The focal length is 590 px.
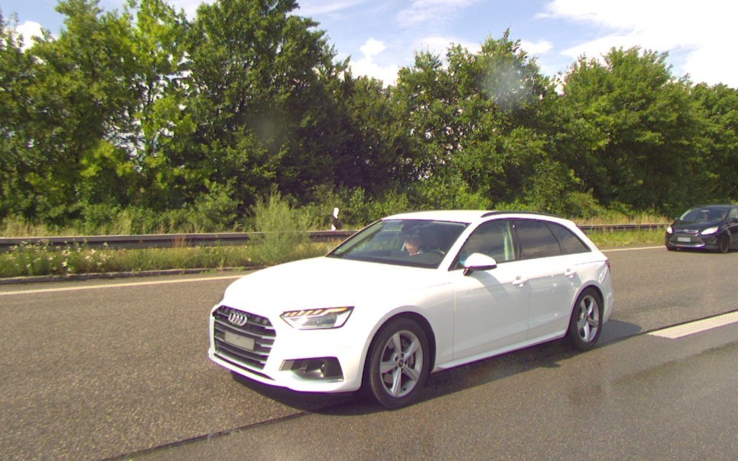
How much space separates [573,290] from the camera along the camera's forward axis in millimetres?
6001

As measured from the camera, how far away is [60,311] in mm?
7473

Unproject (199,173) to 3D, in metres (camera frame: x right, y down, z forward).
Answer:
(-5.07, -1.65, 17.19)

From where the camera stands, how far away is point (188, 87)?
17.3m

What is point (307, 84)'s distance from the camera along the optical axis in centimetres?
1859

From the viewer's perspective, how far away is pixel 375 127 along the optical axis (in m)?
23.8

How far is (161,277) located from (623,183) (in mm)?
28493

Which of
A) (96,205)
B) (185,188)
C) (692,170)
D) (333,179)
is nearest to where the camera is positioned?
(96,205)

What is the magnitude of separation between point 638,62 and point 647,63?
49cm

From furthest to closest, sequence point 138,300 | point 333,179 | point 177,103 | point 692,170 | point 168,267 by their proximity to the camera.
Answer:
point 692,170 → point 333,179 → point 177,103 → point 168,267 → point 138,300

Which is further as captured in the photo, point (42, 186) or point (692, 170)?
point (692, 170)

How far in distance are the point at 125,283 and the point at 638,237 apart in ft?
69.8

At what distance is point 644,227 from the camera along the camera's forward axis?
26.0 metres

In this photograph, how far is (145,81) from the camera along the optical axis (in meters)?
19.4

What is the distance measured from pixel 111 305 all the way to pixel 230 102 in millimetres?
11665

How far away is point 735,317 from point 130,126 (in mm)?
17188

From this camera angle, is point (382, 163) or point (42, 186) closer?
point (42, 186)

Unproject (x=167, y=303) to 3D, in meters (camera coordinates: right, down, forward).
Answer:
(-2.86, 1.00, 8.23)

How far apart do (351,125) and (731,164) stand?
30.6 m

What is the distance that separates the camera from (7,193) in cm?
1394

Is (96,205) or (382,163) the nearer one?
(96,205)

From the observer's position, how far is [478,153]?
2600 centimetres

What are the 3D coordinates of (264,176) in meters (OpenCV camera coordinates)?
(-3.18, -1.59, 17.61)
